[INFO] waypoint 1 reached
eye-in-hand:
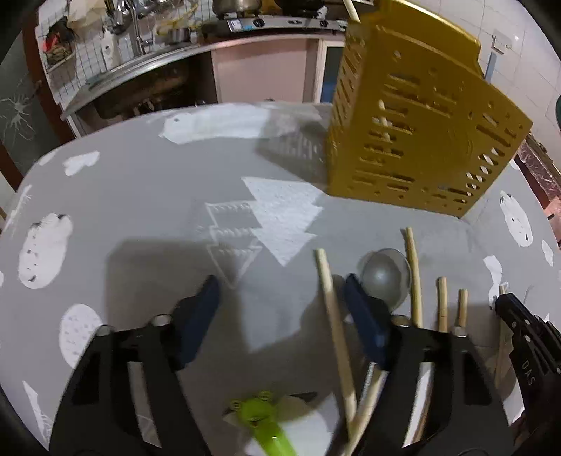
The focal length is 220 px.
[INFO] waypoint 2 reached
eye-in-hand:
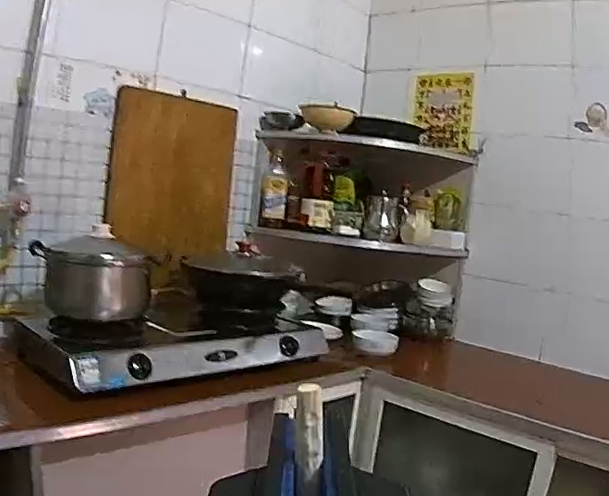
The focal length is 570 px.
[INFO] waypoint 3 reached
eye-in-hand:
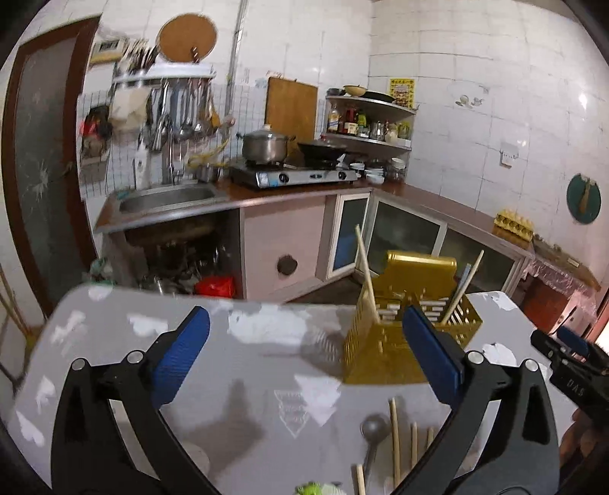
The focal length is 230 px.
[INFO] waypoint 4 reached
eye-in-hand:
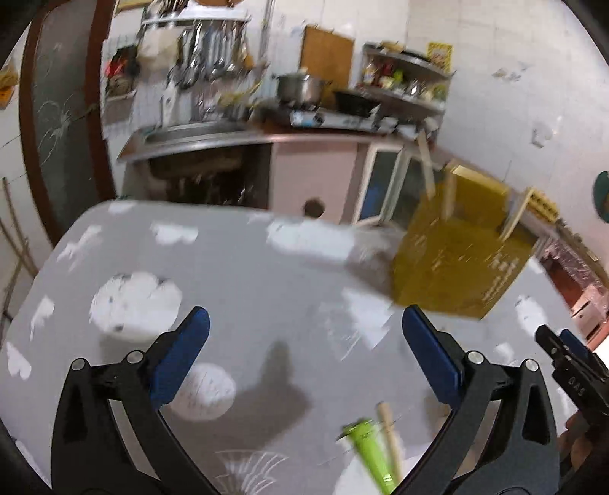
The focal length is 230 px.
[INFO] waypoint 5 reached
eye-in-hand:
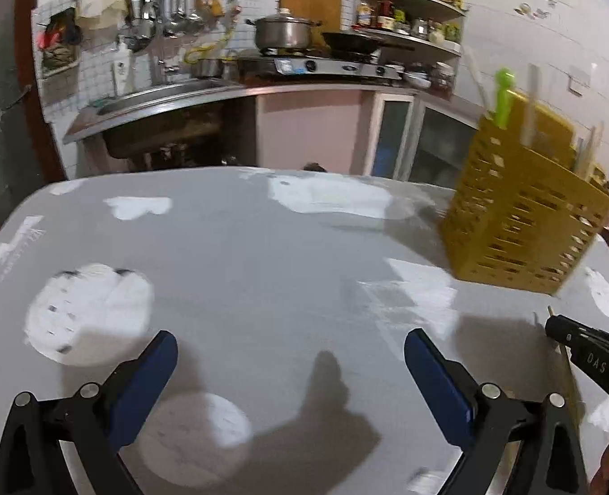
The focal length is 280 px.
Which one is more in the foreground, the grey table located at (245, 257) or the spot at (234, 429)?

the spot at (234, 429)

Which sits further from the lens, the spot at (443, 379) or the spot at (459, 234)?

the spot at (459, 234)

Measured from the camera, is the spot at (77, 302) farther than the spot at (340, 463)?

yes

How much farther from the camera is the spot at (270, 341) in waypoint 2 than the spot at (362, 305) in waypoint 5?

1.152 m

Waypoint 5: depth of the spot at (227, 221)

around 0.238 m

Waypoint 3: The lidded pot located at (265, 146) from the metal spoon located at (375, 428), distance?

around 1.174 m

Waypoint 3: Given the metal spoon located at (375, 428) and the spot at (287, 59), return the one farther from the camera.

the spot at (287, 59)

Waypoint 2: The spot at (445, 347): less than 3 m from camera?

yes

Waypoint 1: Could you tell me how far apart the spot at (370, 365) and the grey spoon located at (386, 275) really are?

around 0.059 m

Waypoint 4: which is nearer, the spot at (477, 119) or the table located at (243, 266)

the table located at (243, 266)

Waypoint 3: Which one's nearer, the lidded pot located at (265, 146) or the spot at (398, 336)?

the spot at (398, 336)

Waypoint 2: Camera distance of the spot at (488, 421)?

around 1.246 m

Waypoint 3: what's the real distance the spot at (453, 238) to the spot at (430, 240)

around 0.149 m

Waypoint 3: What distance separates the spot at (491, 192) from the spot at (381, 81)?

around 1.355 m

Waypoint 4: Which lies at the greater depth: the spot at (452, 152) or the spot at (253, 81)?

the spot at (452, 152)

